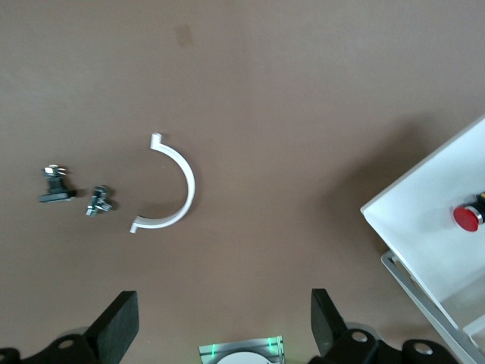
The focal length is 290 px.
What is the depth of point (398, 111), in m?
0.524
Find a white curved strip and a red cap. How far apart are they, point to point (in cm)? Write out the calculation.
White curved strip: at (144, 223), depth ≈ 56.1 cm
Red cap: at (465, 218), depth ≈ 41.3 cm
Difference across the image ≈ 50.7 cm
Depth difference = 56.1 - 41.3 = 14.8 cm
Total distance = √(difference across the image² + depth difference²) = √(50.7² + 14.8²) = 52.8 cm
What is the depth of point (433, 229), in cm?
43.7
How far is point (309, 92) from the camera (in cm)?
50.8
